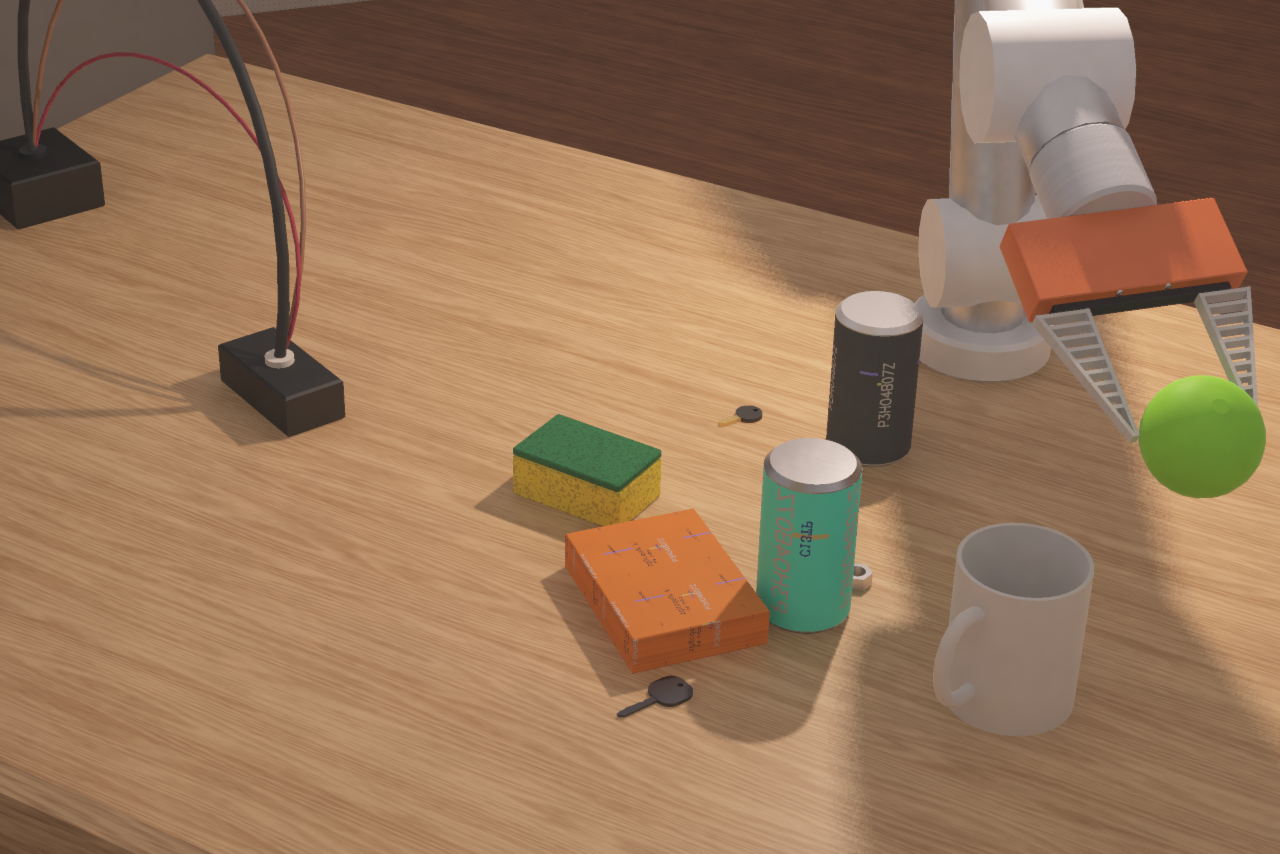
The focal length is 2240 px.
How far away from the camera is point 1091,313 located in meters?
1.433

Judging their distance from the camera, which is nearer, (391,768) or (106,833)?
(106,833)

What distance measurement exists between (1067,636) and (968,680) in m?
0.071

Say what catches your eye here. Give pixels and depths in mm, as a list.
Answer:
- mug [1011,638]: 1404 mm
- can [874,376]: 1671 mm

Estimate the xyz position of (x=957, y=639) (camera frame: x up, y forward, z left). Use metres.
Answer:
(-0.132, 1.394, -0.198)

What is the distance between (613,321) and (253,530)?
16.38 inches

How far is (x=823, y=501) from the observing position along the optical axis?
1.471m

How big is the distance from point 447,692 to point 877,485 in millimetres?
402

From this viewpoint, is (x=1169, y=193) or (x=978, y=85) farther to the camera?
(x=1169, y=193)

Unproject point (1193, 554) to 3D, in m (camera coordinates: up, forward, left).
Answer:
(-0.093, 1.624, -0.402)

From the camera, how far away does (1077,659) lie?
143.6 cm

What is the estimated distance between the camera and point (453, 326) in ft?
6.214

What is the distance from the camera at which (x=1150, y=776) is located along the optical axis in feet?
4.631

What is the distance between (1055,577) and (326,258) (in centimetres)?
80.5

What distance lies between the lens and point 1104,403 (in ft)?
4.567

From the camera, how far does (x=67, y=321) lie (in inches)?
74.32

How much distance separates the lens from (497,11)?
4207 mm
